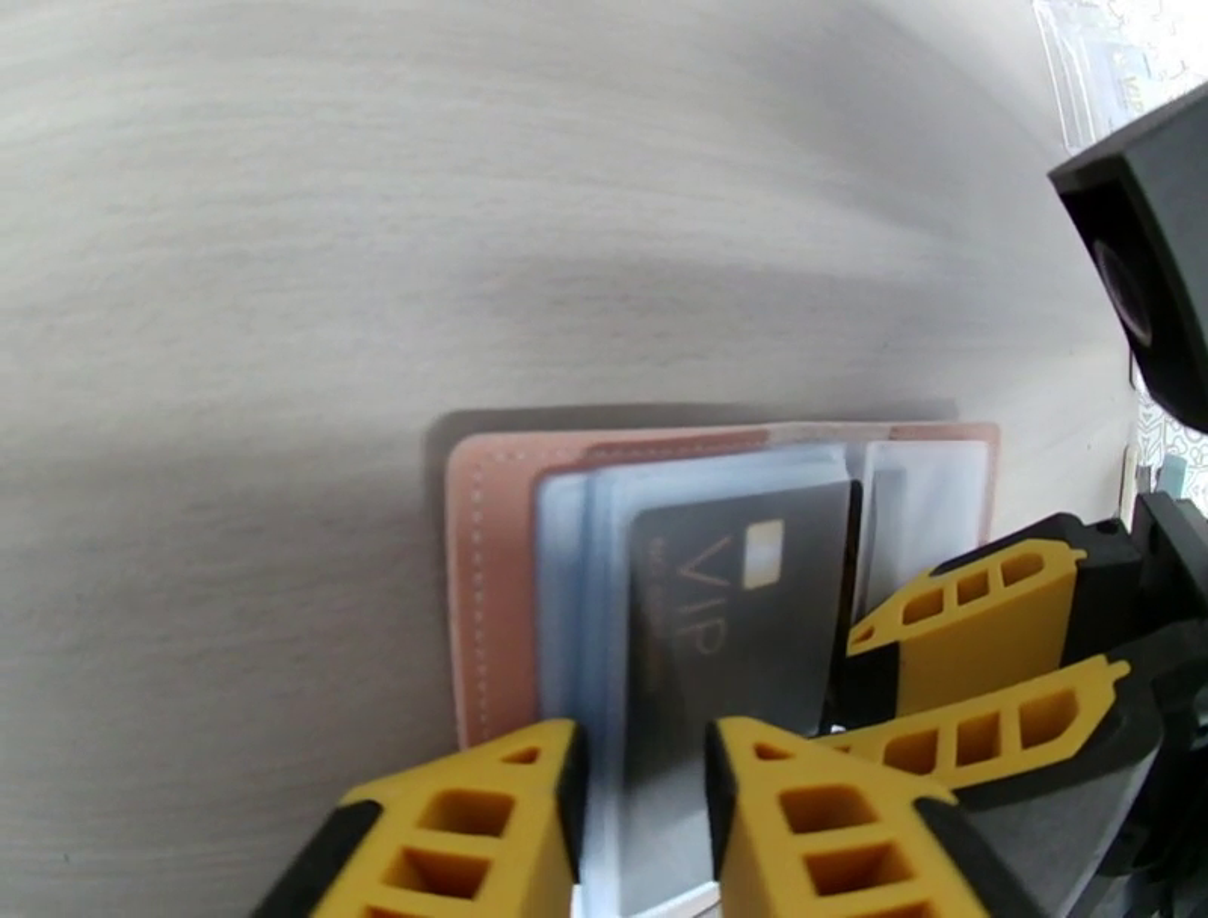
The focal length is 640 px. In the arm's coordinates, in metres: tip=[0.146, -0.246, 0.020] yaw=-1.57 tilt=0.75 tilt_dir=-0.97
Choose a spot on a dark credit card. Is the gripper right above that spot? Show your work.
Dark credit card: pixel (740, 633)
Going straight down, the gripper lands at: (630, 748)
Error right in the picture ≈ 0.022 m
Error up in the picture ≈ 0.015 m
Picture right, in the arm's axes = (cos(yaw), sin(yaw)) = (cos(-1.57), sin(-1.57)) = (0.001, -1.000)
Picture up, in the arm's axes = (-sin(yaw), cos(yaw)) = (1.000, 0.001)
Move = error right · picture right + error up · picture up = 0.022 · (0.001, -1.000) + 0.015 · (1.000, 0.001) = (0.015, -0.022) m
Target = tip + move = (0.146, -0.246) + (0.015, -0.022) = (0.161, -0.268) m
Distance to move = √(0.015² + (-0.022)²) = 0.027 m
Lined up (within 0.02 m)? 0.027 ≥ 0.02, so no
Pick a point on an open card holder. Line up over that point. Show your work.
Open card holder: pixel (486, 576)
Going straight down, the gripper lands at: (630, 748)
Error right in the picture ≈ -0.019 m
Error up in the picture ≈ 0.031 m
Picture right, in the arm's axes = (cos(yaw), sin(yaw)) = (cos(-1.57), sin(-1.57)) = (0.001, -1.000)
Picture up, in the arm's axes = (-sin(yaw), cos(yaw)) = (1.000, 0.001)
Move = error right · picture right + error up · picture up = -0.019 · (0.001, -1.000) + 0.031 · (1.000, 0.001) = (0.031, 0.019) m
Target = tip + move = (0.146, -0.246) + (0.031, 0.019) = (0.177, -0.227) m
Distance to move = √(0.031² + 0.019²) = 0.036 m
Lined up before moving (within 0.02 m)? 0.036 ≥ 0.02, so no
